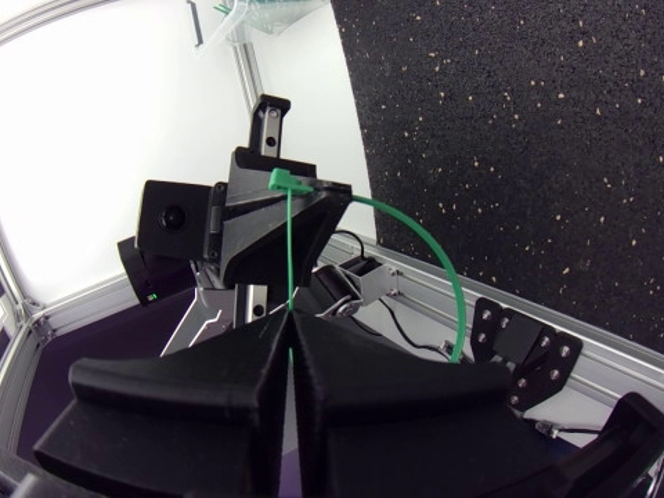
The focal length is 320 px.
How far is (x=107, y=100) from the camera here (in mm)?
523

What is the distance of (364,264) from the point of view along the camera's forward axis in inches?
20.81

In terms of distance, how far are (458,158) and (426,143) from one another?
5.1cm

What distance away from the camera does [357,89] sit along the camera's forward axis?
1.418 ft

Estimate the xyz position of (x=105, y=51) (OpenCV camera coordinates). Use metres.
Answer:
(-0.510, -0.458, 0.478)

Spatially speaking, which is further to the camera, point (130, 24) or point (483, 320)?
point (130, 24)

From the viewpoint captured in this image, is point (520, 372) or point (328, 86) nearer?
point (520, 372)

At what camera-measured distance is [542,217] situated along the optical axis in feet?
0.933

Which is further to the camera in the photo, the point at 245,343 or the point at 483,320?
the point at 483,320

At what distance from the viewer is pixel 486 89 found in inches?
10.90

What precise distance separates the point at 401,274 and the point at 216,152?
1.765 feet

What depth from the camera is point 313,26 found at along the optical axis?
456mm

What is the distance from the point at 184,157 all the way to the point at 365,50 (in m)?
0.509

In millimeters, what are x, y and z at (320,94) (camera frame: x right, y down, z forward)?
(-16, -284, 532)

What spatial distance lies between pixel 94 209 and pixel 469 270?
76.8 centimetres

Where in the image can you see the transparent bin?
(263, 15)

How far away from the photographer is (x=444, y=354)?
1.682ft

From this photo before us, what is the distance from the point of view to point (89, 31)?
43.0 centimetres
